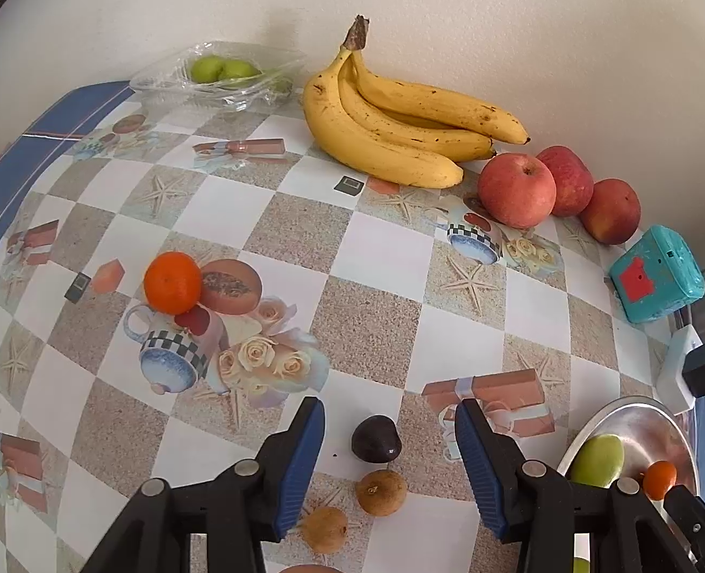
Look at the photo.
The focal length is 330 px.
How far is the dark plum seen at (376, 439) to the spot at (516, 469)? Roughly 0.099 meters in a straight line.
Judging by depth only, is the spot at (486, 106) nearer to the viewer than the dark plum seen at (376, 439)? no
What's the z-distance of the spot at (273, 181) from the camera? It's roughly 0.261 meters from the lens.
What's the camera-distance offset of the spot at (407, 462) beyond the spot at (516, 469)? 0.099 meters.
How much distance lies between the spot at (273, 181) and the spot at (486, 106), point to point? About 0.206 meters, straight-line.
